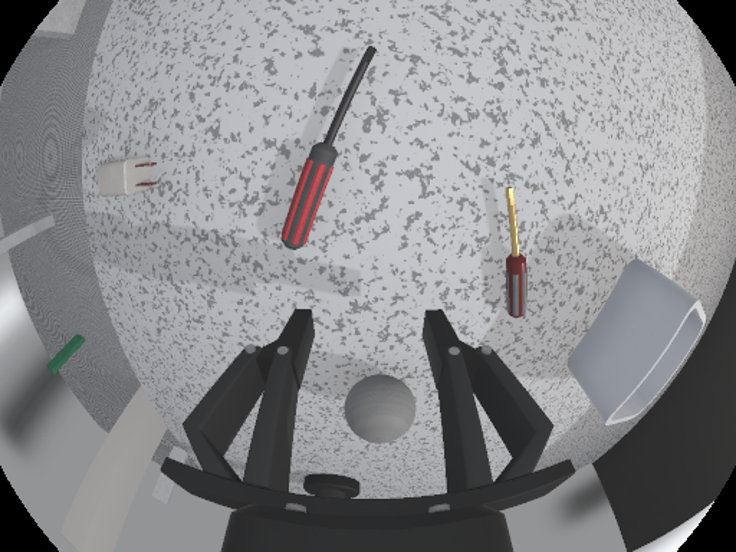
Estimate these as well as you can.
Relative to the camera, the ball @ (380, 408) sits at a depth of 151 mm.
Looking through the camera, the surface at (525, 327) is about 175 mm away.
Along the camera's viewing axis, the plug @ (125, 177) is 100 mm out.
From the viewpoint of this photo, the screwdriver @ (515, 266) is 138 mm away.
